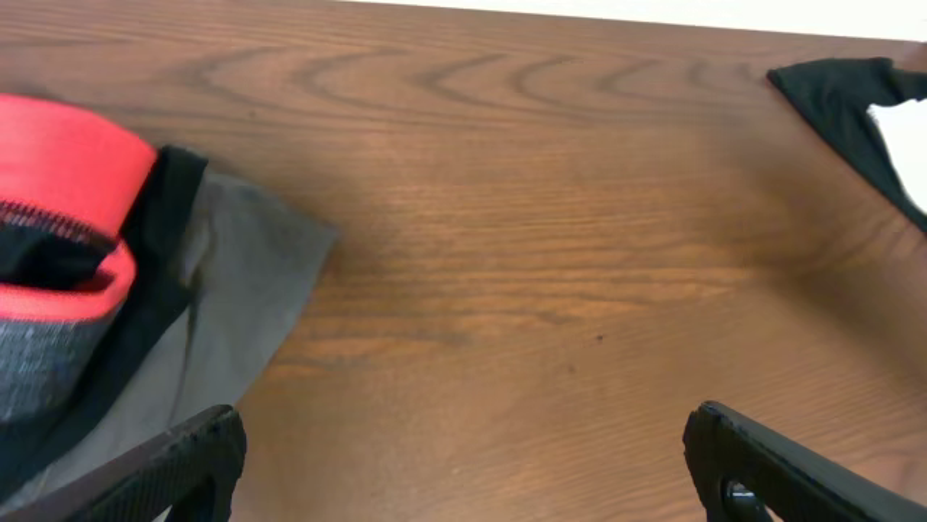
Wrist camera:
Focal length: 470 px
right shift needed to reach the black garment seen at column 36, row 440?
=> No
To aim the TCP right at the black garment seen at column 36, row 440, is that up or down in the image?
=> Down
After a 3 inches push forward along its pointing axis, is the end effector still shy of the black garment seen at column 36, row 440?
=> No
